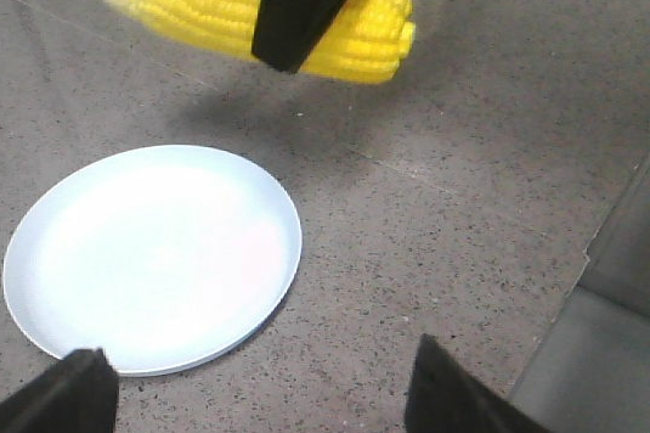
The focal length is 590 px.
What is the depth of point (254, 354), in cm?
33.7
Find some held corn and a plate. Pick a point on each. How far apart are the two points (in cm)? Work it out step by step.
Held corn: pixel (202, 20), depth ≈ 33.1 cm
Plate: pixel (153, 253), depth ≈ 38.6 cm
Gap across the image ≈ 13.4 cm
Depth gap = 38.6 - 33.1 = 5.5 cm
Total distance = sqrt(gap across the image^2 + depth gap^2) = sqrt(13.4^2 + 5.5^2) = 14.5 cm
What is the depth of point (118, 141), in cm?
47.1
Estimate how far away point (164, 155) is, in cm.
42.8
